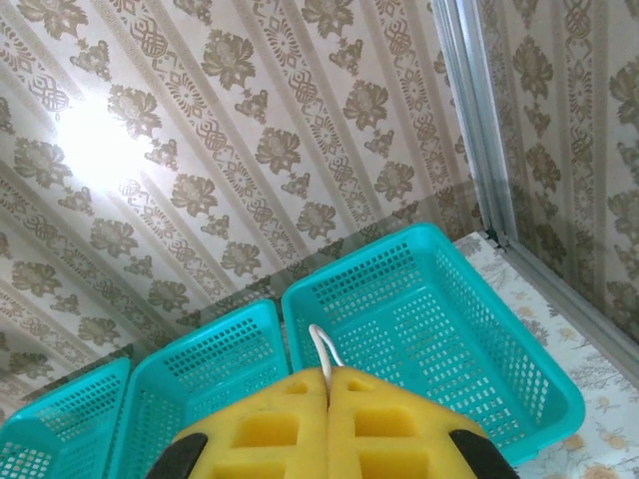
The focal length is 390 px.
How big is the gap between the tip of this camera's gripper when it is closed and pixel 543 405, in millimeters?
397

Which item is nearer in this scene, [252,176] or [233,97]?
[233,97]

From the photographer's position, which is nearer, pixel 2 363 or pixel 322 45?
pixel 322 45

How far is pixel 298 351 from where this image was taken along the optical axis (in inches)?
20.29

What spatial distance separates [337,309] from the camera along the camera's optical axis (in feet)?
2.118

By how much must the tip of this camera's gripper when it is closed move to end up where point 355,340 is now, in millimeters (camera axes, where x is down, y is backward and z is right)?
(126, -527, 52)

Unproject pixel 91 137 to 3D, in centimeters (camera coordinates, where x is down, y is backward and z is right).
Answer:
(-13.3, -50.4, -30.1)

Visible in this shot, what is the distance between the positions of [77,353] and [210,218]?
0.363m

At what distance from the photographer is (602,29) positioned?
32.2 centimetres

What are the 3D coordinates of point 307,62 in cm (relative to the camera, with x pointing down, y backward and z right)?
(-23.2, -50.9, -2.0)

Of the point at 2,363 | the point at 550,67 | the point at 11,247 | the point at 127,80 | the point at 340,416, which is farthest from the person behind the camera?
the point at 2,363

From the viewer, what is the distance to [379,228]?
2.206 ft

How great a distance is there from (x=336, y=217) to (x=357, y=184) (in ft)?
0.214

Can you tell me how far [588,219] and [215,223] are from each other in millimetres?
507

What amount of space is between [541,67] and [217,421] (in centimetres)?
48.4

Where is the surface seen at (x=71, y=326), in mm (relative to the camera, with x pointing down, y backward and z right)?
(148, -653, -425)

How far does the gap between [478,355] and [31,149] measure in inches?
25.33

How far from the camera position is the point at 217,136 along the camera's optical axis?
536 mm

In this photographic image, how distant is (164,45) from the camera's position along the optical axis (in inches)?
18.34

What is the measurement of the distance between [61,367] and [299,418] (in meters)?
0.802

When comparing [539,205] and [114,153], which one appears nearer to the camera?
[114,153]

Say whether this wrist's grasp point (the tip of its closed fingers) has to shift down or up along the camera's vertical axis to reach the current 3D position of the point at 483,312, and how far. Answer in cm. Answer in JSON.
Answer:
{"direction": "down", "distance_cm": 5.4}

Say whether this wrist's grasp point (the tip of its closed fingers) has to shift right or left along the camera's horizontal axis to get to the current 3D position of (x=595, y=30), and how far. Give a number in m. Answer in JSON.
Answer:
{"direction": "right", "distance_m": 0.232}

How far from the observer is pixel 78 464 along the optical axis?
66.7 centimetres

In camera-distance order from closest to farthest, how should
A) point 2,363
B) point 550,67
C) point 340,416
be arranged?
point 340,416
point 550,67
point 2,363

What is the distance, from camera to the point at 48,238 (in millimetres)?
563

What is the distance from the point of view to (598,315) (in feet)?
1.740
